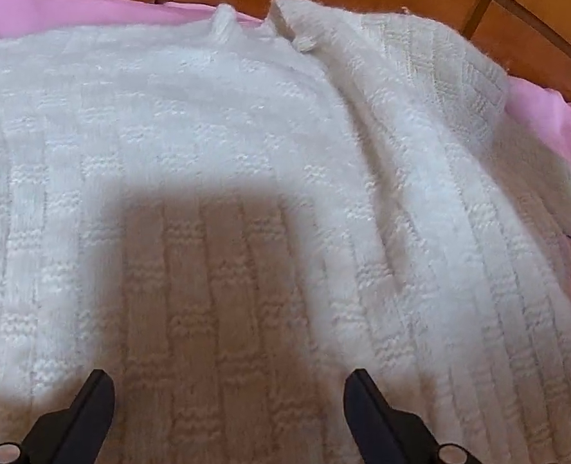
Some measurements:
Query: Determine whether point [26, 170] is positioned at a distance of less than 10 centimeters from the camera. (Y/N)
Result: N
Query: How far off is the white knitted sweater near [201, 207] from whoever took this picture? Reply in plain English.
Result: In camera coordinates, the white knitted sweater near [201, 207] has a depth of 16.2 centimeters.
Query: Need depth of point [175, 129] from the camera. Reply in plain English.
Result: In this image, the depth of point [175, 129] is roughly 18.3 centimeters.
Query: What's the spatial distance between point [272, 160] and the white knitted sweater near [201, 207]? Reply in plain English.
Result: The straight-line distance between point [272, 160] and the white knitted sweater near [201, 207] is 4.8 centimeters.
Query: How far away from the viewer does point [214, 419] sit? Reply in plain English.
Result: The distance between the camera and point [214, 419] comes out to 11.0 centimeters.
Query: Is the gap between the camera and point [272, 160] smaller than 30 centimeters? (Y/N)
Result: Y
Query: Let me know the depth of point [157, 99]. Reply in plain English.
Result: From the look of it, point [157, 99] is 19.4 centimeters from the camera.
